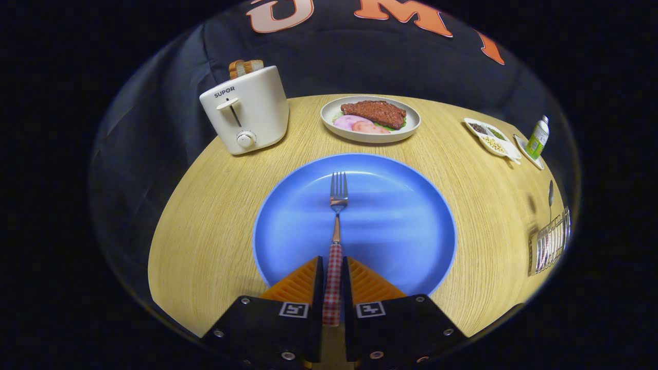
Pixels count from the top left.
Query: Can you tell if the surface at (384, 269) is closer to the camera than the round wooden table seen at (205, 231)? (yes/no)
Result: yes
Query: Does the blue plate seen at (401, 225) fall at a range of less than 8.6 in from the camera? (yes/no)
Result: yes
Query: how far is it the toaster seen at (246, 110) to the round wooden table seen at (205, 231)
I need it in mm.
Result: roughly 224 mm
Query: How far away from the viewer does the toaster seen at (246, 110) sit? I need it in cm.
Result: roughly 22.3 cm
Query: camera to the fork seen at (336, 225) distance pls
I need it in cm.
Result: roughly 17.4 cm
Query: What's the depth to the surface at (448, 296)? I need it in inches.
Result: roughly 4.3 in
